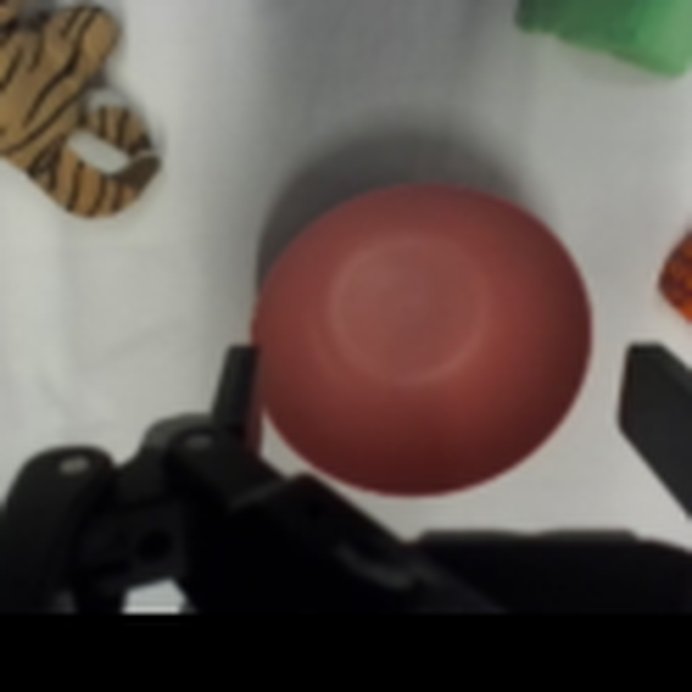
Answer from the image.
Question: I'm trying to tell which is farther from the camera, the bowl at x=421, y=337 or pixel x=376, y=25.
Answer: The bowl at x=421, y=337

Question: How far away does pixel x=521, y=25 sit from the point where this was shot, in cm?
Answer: Approx. 34 centimeters

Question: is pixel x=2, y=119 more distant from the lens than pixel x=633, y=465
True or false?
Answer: False

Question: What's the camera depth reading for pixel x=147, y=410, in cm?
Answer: Approx. 42 centimeters

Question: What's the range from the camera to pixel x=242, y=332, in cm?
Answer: Approx. 41 centimeters

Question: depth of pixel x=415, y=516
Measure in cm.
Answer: Approx. 46 centimeters

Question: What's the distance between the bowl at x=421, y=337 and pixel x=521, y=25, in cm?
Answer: Approx. 18 centimeters

